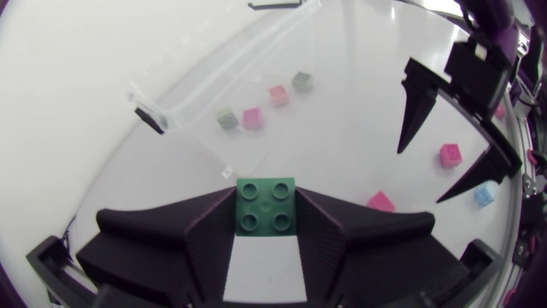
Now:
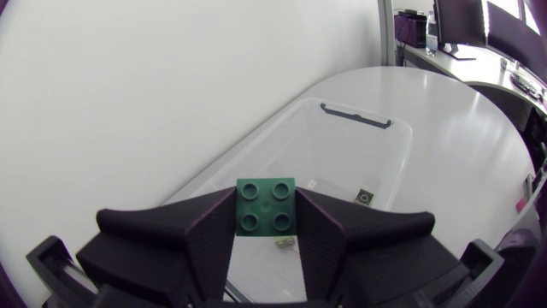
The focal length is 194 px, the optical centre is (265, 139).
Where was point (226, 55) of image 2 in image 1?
out of view
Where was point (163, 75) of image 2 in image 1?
[128, 15]
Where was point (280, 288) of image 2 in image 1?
[225, 165]
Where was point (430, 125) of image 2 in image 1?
[381, 32]
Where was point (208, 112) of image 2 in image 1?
[168, 40]
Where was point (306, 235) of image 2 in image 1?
on the gripper
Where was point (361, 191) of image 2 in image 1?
[299, 73]
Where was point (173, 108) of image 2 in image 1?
[137, 40]
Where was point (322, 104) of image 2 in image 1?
[248, 3]
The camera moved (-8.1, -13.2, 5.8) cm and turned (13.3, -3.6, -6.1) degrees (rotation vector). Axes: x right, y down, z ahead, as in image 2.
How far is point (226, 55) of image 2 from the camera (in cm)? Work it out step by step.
Match in image 1: out of view, so can't triangulate
Estimated depth ~ 46.1 cm
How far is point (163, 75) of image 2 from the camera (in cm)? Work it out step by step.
Match in image 1: (128, 15)
Lens distortion: too large to triangulate
Estimated depth ~ 36.9 cm
